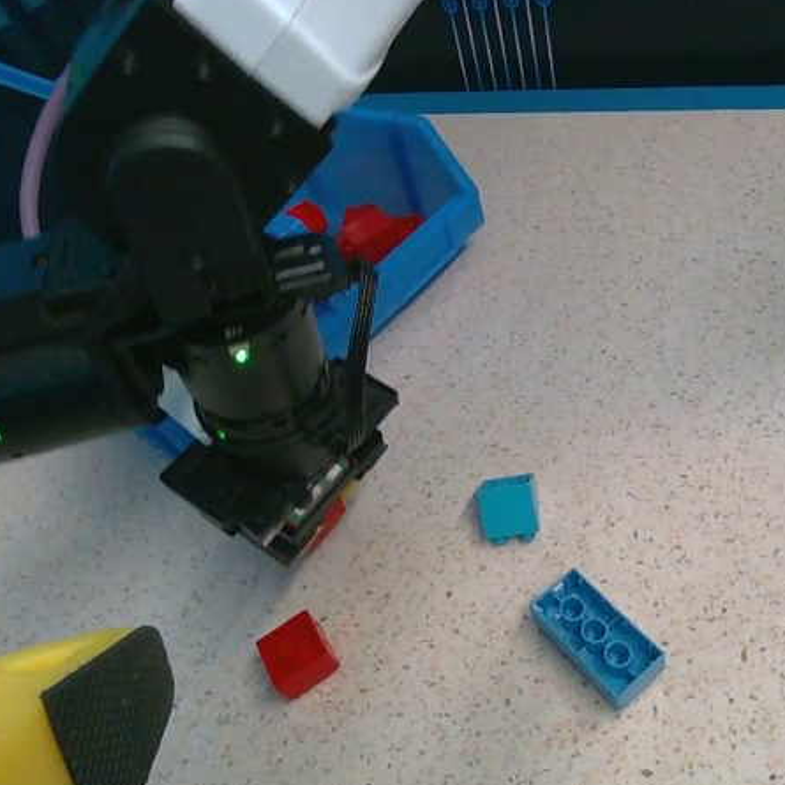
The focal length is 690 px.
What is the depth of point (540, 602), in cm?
35.2
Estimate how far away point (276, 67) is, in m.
0.18
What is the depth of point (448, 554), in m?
0.41
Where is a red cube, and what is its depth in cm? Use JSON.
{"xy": [297, 653], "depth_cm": 35.7}
